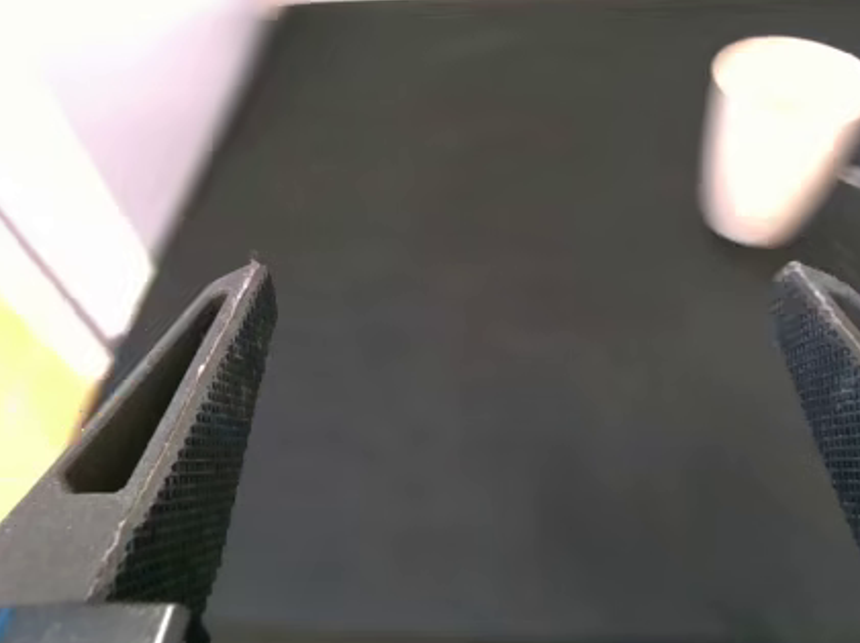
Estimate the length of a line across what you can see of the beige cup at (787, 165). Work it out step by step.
True size ≈ 12.2 cm
Edge pixels: (778, 245), (803, 39)
Apparent size = sqrt((803 - 778)^2 + (245 - 39)^2) = 208 px
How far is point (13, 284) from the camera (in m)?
0.47
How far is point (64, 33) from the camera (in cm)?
38.5
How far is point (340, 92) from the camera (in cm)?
59.6
